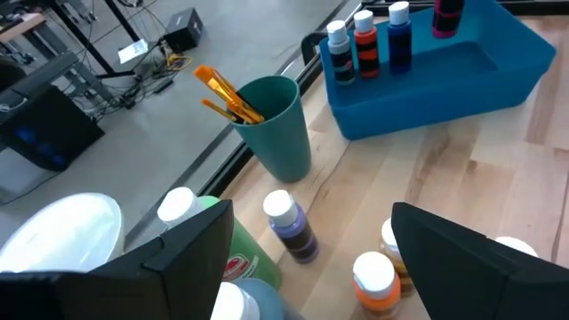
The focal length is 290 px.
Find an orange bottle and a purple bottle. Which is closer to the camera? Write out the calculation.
Orange bottle: at (376, 278), depth ~ 18.9 cm
Purple bottle: at (291, 228), depth ~ 25.8 cm
Compare the depths: 18.9 < 25.8
Answer: orange bottle
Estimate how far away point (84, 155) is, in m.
2.241
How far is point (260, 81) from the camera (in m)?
0.344
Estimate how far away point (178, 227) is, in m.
0.081
